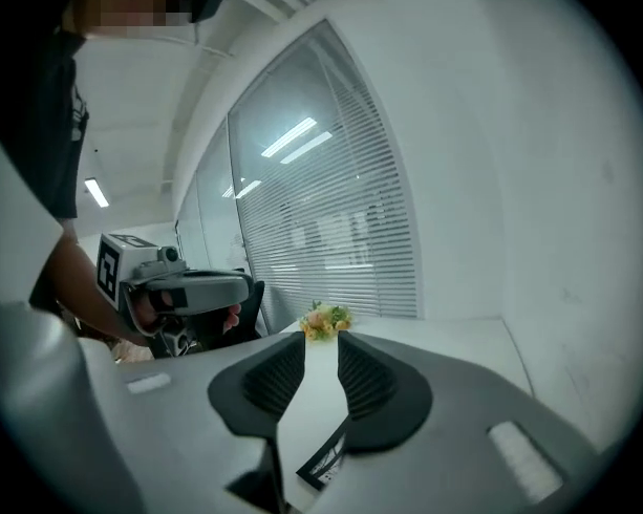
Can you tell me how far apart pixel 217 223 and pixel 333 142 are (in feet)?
4.810

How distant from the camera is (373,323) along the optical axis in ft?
1.955

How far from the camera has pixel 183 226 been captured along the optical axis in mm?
2684

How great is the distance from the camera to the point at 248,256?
1.196 metres

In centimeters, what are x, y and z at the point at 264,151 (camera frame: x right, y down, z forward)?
(-36.2, -67.2, 86.6)

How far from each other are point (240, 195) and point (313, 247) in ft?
2.567

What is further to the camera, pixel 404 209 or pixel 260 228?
pixel 260 228

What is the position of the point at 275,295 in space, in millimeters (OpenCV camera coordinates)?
(-327, 273, 1086)

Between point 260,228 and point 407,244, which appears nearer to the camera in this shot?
point 407,244

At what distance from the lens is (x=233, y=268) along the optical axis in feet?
4.701

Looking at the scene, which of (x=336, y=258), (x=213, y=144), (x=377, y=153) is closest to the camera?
(x=377, y=153)

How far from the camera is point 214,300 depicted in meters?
0.132

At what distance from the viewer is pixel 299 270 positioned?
0.894m

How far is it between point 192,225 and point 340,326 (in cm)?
278.8

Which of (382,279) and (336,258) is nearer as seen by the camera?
(382,279)

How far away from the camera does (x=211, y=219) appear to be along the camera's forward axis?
1.601 m

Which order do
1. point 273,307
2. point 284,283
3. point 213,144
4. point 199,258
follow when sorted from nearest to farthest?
point 284,283
point 273,307
point 213,144
point 199,258

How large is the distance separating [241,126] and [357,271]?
1380 millimetres

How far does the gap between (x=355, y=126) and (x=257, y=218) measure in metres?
0.810

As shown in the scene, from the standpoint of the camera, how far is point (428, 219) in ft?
1.575

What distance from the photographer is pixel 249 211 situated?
1.073 m

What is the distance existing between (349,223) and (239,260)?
3.536ft

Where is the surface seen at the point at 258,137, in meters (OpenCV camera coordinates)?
(-0.426, -0.802, 0.874)
